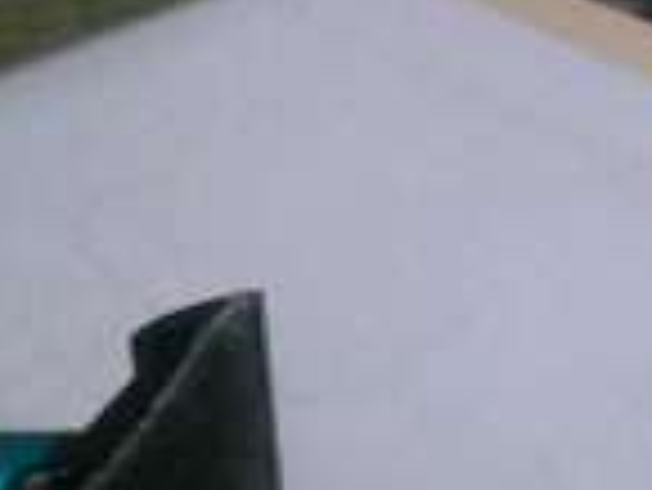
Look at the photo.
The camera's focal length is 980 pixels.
Distance between the spot at x=290, y=456 and the spot at x=213, y=11 please
(a) 40.4cm
(b) 28.3cm
(c) 19.8cm
(d) 13.9cm
Answer: (b)
Distance between the spot at x=29, y=213 and the spot at x=559, y=343 please
(a) 40.3cm
(b) 159.1cm
(c) 80.1cm
(d) 20.3cm
Answer: (d)
Distance between the spot at x=42, y=227 and the spot at x=173, y=388 please
(a) 102.3cm
(b) 30.9cm
(c) 186.1cm
(d) 56.2cm
Answer: (b)
Let me know the depth of the spot at x=213, y=11.
(a) 14.6cm
(b) 27.0cm
(c) 50.1cm
(d) 92.9cm
Answer: (c)
